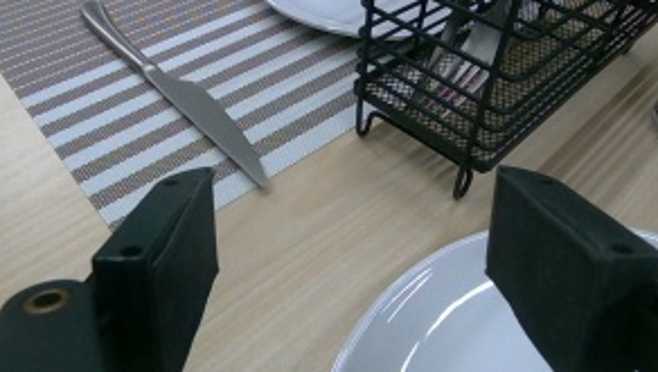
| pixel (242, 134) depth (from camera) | 26.0 cm |
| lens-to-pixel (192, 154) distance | 25.6 cm |
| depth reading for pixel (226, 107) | 28.1 cm |
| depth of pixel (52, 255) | 21.3 cm |
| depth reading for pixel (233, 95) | 28.9 cm |
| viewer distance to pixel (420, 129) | 22.7 cm |
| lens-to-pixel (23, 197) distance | 23.6 cm |
